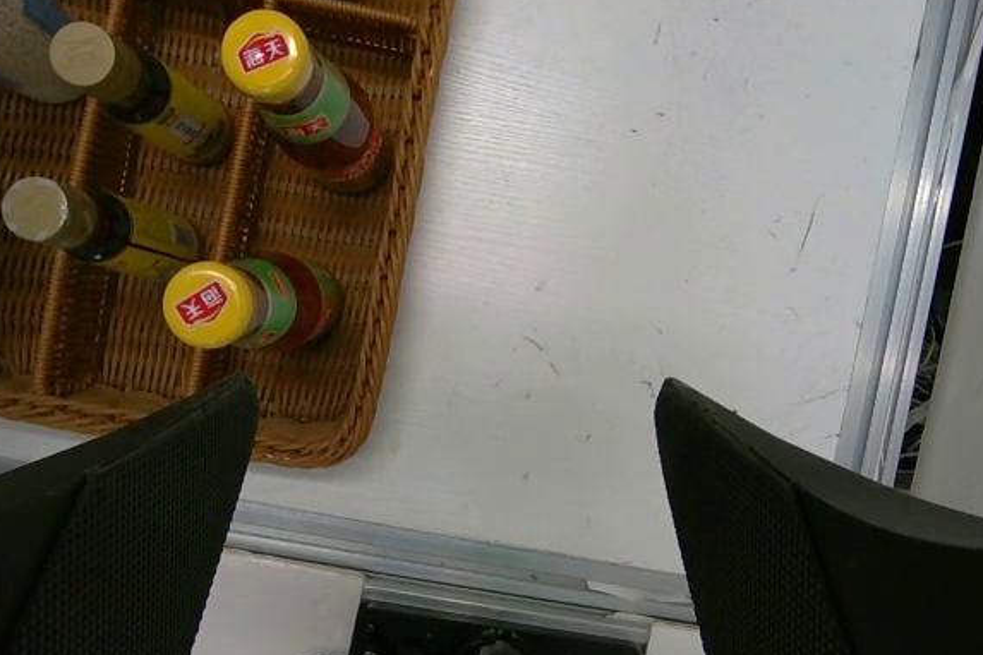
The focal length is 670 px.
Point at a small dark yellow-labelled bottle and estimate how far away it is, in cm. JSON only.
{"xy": [148, 96], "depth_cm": 32.3}
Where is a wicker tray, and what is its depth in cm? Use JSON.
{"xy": [48, 340], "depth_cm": 38.1}
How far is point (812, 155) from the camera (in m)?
0.470
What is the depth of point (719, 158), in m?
0.465
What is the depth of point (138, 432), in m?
0.108
